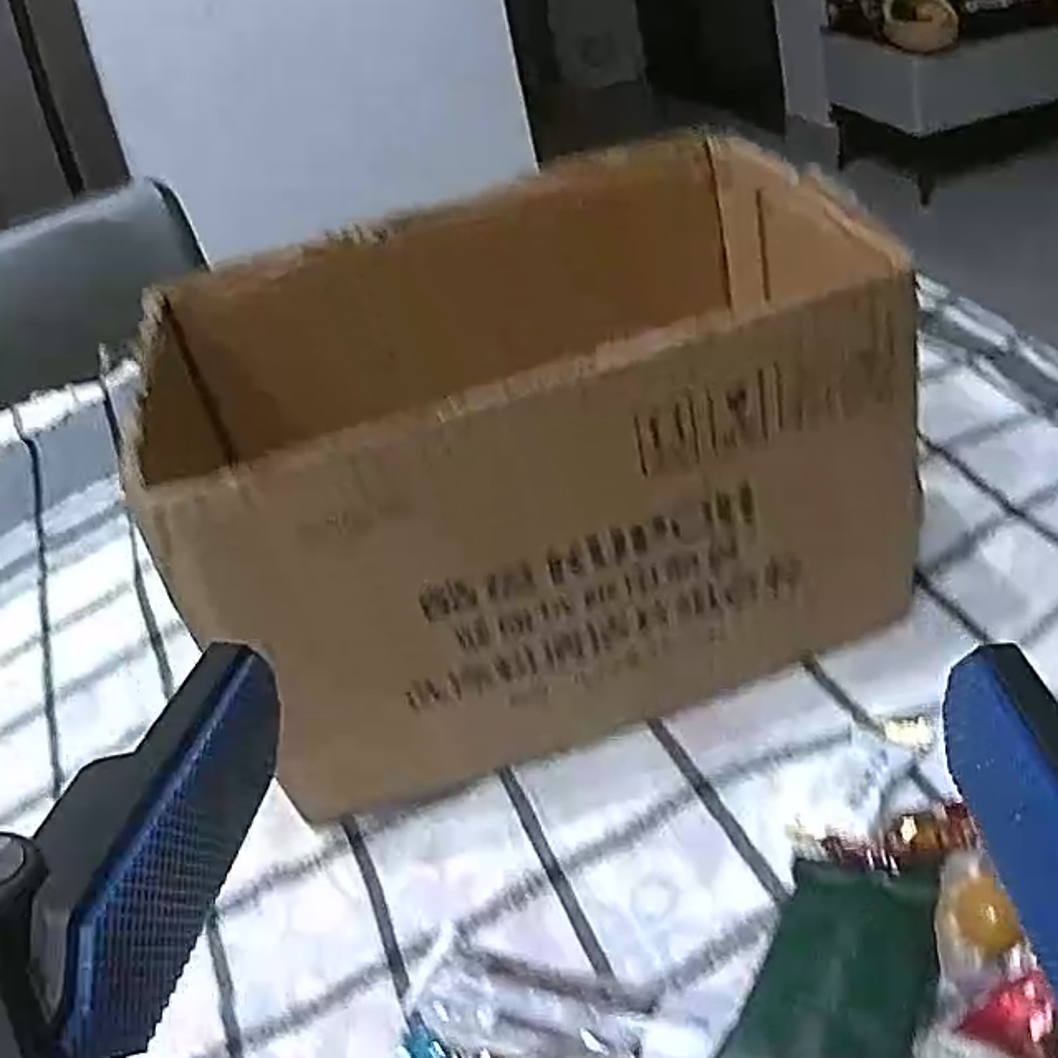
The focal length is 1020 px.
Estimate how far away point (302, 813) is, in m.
0.31
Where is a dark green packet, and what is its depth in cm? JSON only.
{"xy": [838, 1005], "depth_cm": 22.7}
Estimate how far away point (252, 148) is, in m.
1.36
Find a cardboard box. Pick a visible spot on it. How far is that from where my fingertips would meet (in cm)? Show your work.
Where the fingertips would meet: at (609, 653), depth ≈ 13.1 cm
Cardboard box: at (525, 467), depth ≈ 26.8 cm
Forward = object depth - fingertip depth = 26.8 - 13.1 = 13.7 cm
Right of the fingertips ≈ -2.2 cm
Down from the fingertips ≈ -1.4 cm
Total distance = √(forward² + right² + down²) = √(13.7² + (-2.2)² + (-1.4)²) = 13.9 cm
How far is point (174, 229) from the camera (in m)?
0.70
